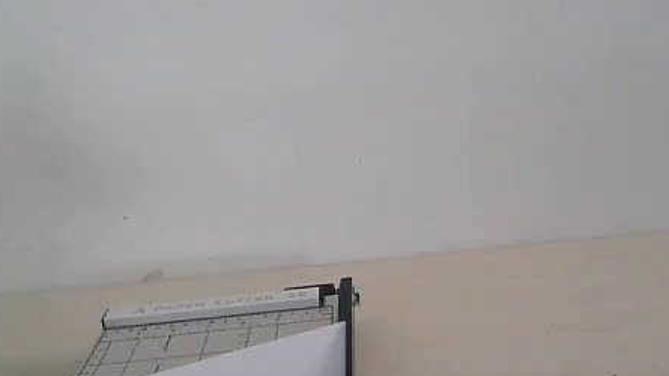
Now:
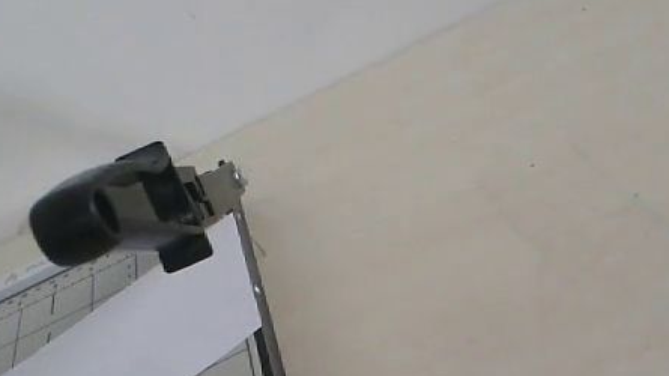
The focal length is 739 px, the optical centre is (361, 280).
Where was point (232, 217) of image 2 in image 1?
[344, 324]
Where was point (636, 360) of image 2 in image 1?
out of view
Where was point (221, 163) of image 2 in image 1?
[346, 279]
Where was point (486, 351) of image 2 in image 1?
out of view
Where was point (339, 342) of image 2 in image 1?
out of view
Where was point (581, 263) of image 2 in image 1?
out of view
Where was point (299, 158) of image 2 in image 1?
[406, 299]
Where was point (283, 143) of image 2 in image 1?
[395, 282]
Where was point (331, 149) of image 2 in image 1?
[436, 301]
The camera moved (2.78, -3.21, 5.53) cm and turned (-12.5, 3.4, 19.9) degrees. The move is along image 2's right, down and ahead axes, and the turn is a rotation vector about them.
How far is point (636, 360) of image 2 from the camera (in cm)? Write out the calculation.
In image 1: out of view, so can't triangulate
Depth by eye ≈ 32.0 cm
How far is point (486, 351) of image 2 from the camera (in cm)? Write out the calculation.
In image 1: out of view, so can't triangulate
Depth by eye ≈ 35.4 cm
